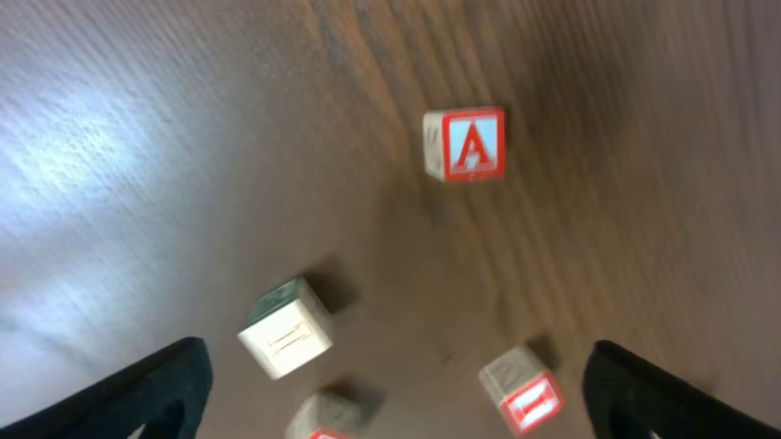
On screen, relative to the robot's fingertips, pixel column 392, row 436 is lower.
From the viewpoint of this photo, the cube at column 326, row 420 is 21.1 centimeters away.
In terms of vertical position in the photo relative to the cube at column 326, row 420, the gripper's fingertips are further up.
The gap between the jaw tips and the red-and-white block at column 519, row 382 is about 15.5 centimeters.
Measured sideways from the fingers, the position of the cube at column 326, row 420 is 3.5 centimeters to the left.
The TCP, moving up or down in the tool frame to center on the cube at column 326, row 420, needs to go 11.7 centimeters down.
